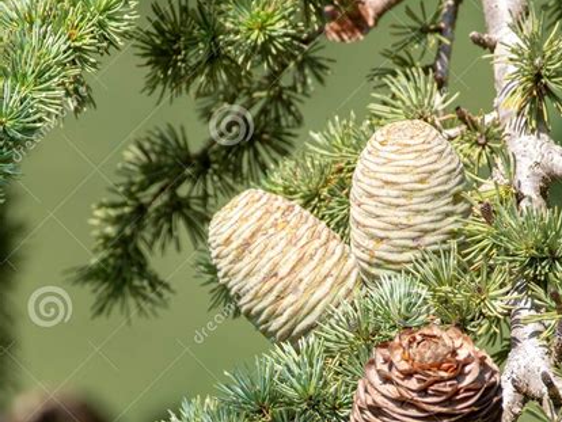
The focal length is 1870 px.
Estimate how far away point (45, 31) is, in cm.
81.3
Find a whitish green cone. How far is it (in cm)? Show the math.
Location: (405, 196)
Edge pixels: (375, 276), (428, 125)
Size in pixels = sqrt((428 - 375)**2 + (276 - 125)**2) = 160 px
True size ~ 6.8 cm
Depth = focal length * true size / size in pixels = 1870 * 6.8 / 160 = 79.5 cm
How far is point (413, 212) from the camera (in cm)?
79.0
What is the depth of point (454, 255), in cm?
77.2
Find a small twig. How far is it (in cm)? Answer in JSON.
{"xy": [448, 26], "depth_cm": 92.3}
